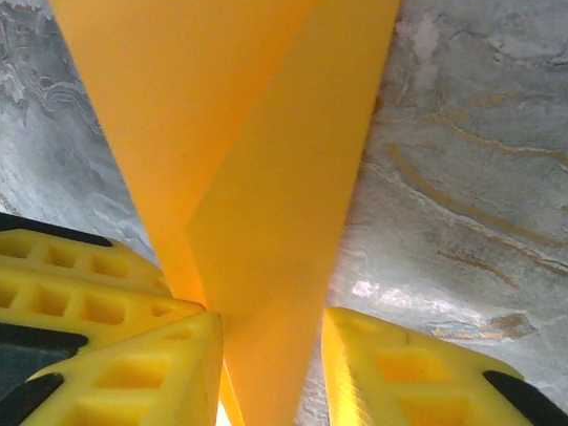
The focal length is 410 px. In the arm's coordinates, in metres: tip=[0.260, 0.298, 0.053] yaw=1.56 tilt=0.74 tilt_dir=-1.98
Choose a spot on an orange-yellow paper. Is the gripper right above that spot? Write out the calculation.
Orange-yellow paper: at (249, 205)
Spot straight below the gripper: (351, 277)
Error right in the image ≈ -0.010 m
Error up in the image ≈ 0.027 m
Image right, in the arm's axes = (cos(yaw), sin(yaw)) = (cos(1.56), sin(1.56)) = (0.011, 1.000)
Image up, in the arm's axes = (-sin(yaw), cos(yaw)) = (-1.000, 0.011)
Move = error right · image right + error up · image up = -0.010 · (0.011, 1.000) + 0.027 · (-1.000, 0.011) = (-0.027, -0.010) m
Goal = tip + move = (0.260, 0.298) + (-0.027, -0.010) = (0.233, 0.288) m
Length of the move = √((-0.027)² + (-0.010)²) = 0.029 m
Lined up (within 0.02 m)? 0.029 ≥ 0.02, so no
